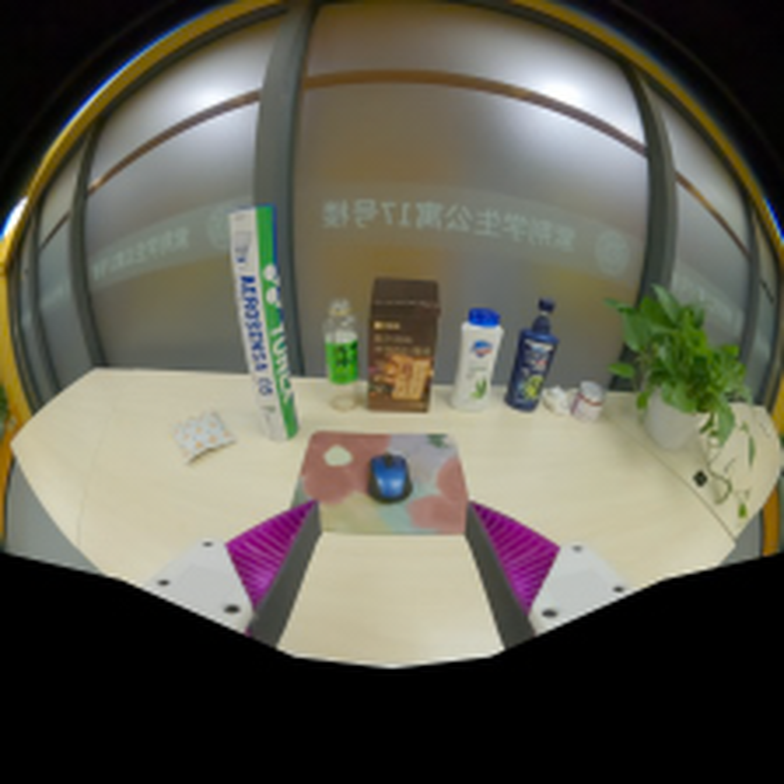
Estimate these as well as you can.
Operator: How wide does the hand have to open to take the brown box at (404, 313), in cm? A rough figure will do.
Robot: 11 cm.
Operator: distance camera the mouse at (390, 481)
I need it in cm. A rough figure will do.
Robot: 41 cm.
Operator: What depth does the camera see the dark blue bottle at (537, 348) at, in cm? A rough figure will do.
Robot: 53 cm.
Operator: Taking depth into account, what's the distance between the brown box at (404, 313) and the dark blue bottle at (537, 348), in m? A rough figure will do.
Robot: 0.26 m.
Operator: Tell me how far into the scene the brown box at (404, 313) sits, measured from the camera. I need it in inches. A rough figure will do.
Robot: 19 in.
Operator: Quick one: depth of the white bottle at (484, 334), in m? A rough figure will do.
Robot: 0.52 m.
